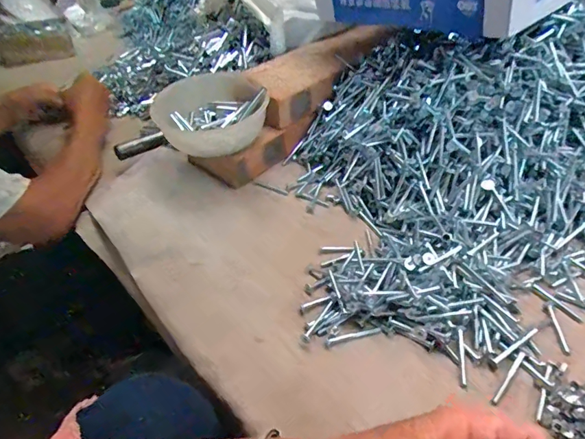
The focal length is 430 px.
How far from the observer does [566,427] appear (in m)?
0.329

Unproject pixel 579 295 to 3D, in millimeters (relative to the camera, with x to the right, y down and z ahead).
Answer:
(286, 76, 428)

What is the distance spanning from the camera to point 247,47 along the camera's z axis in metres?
0.758

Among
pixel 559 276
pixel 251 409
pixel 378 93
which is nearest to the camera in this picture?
pixel 251 409

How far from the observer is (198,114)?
0.613 metres

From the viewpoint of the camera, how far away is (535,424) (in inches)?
13.41

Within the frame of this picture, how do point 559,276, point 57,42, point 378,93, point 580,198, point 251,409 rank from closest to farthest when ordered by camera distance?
point 251,409, point 559,276, point 580,198, point 378,93, point 57,42

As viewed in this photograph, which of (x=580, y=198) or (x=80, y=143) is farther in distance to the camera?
(x=80, y=143)

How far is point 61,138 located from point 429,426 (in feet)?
2.596

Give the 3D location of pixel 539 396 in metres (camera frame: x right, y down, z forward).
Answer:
(0.203, 0.146, 0.353)

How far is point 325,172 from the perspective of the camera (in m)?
0.632

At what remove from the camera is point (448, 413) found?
253 mm

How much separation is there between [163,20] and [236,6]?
368 millimetres

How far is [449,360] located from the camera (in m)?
0.392

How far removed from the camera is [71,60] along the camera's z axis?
1222mm

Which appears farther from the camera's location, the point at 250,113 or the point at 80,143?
the point at 80,143

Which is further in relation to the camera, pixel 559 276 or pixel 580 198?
pixel 580 198

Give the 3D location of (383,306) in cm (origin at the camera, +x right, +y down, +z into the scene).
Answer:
(8.9, 8.6, 42.0)

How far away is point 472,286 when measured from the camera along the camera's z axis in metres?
0.419

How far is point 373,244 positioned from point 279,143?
235 millimetres

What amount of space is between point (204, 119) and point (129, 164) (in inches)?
5.90

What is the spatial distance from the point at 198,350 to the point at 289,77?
380mm

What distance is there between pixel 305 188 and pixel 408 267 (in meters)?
0.226
